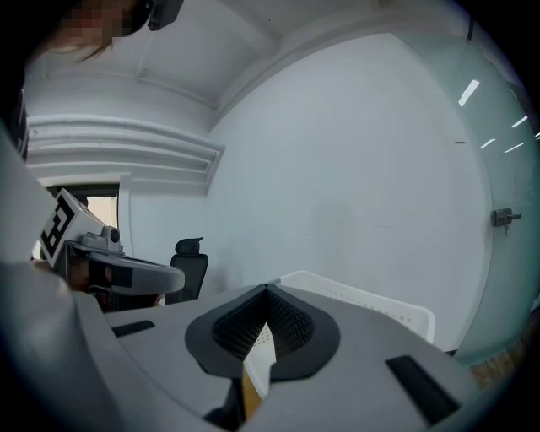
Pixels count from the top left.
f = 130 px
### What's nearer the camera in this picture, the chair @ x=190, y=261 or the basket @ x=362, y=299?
the basket

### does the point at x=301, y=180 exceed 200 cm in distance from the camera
nope

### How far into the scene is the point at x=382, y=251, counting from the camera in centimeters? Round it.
approx. 58 cm

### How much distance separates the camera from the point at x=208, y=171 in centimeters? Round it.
approx. 163 cm

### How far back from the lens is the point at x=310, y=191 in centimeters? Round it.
approx. 83 cm

